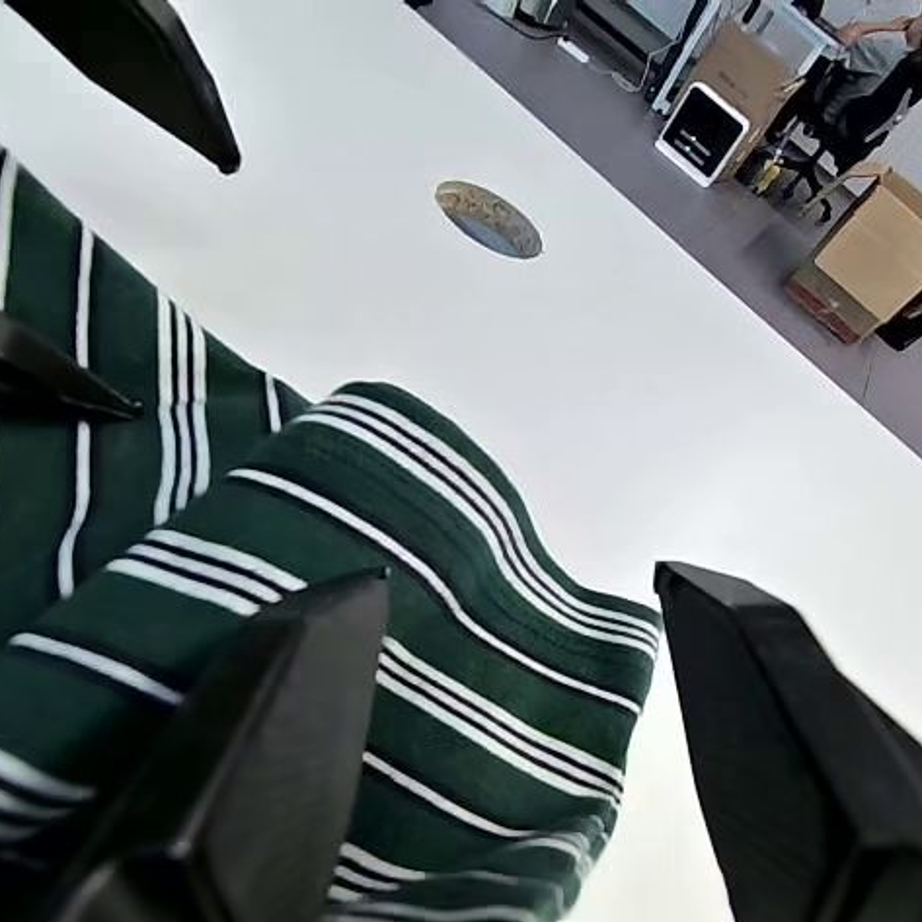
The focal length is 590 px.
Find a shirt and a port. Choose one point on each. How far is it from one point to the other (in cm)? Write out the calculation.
Shirt: pixel (416, 548), depth ≈ 12.0 cm
Port: pixel (488, 217), depth ≈ 28.2 cm
Difference in the image plane ≈ 14.8 cm
Depth difference = 28.2 - 12.0 = 16.2 cm
Straight-line distance = √(difference in the image plane² + depth difference²) = √(14.8² + 16.2²) = 21.9 cm
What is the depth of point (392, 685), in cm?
11.6
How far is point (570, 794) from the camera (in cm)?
12.5
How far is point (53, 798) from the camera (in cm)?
7.8
